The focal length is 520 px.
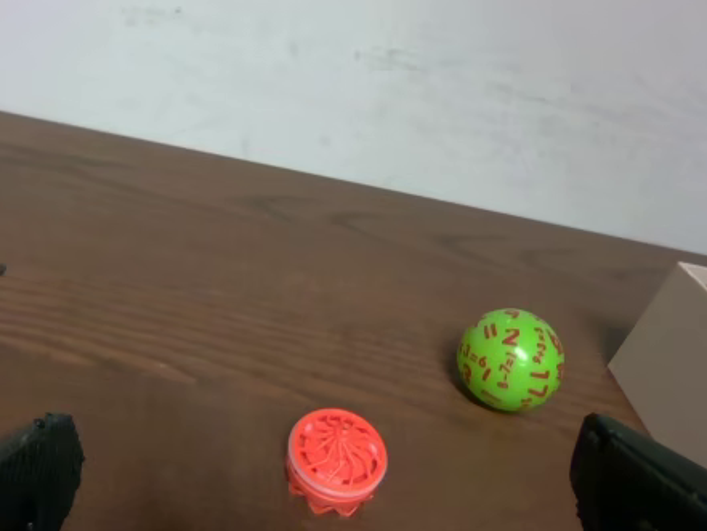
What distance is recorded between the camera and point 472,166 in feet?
1.972

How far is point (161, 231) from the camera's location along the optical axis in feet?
1.422

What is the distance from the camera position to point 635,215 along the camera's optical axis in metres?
0.652

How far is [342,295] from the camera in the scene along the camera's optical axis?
42.1 centimetres

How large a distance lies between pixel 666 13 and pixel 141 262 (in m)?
0.544

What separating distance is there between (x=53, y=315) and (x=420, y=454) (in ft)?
0.810

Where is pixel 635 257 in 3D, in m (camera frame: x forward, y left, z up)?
(0.636, -0.332, 0.010)

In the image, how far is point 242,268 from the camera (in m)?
0.419

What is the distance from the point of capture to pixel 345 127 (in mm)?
566

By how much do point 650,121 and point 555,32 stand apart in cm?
15.3

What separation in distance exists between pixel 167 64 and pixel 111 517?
43.8 centimetres

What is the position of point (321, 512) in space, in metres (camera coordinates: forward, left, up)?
(0.260, 0.016, -0.123)

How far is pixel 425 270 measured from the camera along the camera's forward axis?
0.489m

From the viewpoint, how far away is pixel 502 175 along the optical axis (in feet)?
2.001

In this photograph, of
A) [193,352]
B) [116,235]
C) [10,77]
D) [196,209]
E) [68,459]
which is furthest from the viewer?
[10,77]

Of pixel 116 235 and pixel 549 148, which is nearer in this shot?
pixel 116 235

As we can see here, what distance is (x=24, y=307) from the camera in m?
0.323

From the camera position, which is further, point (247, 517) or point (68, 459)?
point (247, 517)

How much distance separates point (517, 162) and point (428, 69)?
151 millimetres

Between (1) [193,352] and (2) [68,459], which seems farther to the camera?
(1) [193,352]

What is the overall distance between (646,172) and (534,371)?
1.343 feet

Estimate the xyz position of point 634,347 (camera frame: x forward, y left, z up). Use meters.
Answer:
(0.404, -0.209, -0.061)

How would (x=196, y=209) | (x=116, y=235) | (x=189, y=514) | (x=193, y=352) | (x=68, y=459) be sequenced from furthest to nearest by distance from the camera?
1. (x=196, y=209)
2. (x=116, y=235)
3. (x=193, y=352)
4. (x=189, y=514)
5. (x=68, y=459)
